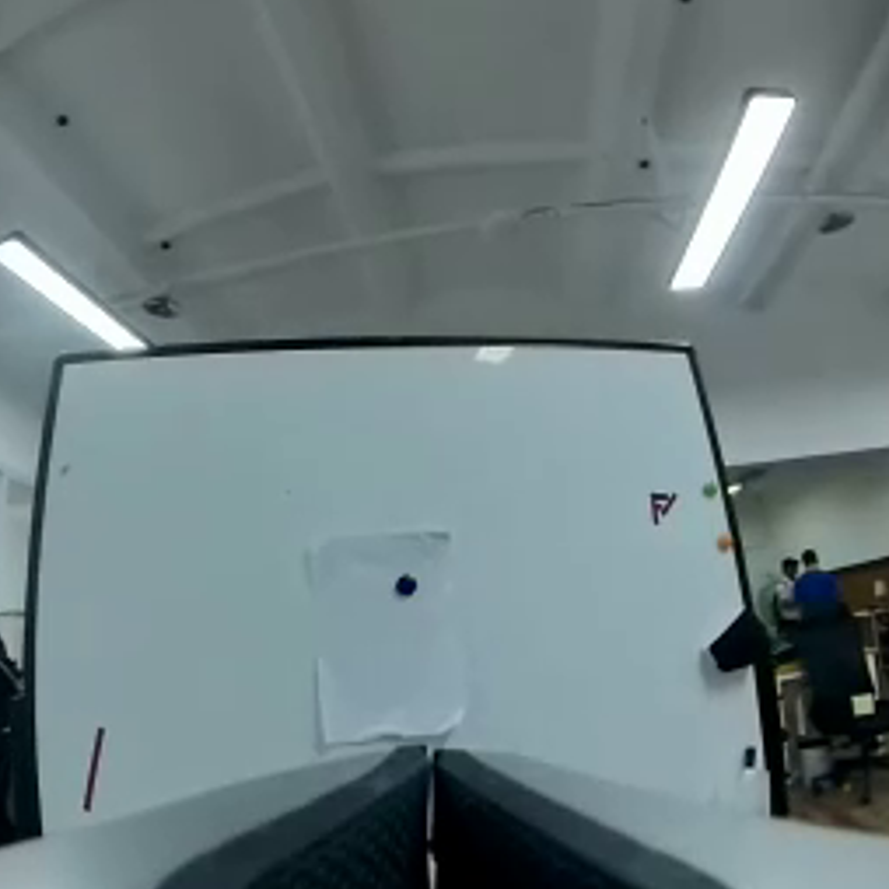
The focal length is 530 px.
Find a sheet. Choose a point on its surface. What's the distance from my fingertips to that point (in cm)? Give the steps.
Where the fingertips would meet: pixel (467, 731), depth: about 11.0 cm
Sheet: pixel (390, 635), depth: about 78.9 cm
Ahead = object depth - fingertip depth = 78.9 - 11.0 = 67.9 cm
Right of the fingertips: about -7.1 cm
Down from the fingertips: about 17.1 cm
Total distance = sqrt(ahead^2 + right^2 + down^2) = sqrt(67.9^2 + (-7.1)^2 + 17.1^2) = 70.4 cm
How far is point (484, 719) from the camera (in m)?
0.77
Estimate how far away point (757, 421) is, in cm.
398.2
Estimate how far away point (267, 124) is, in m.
2.58
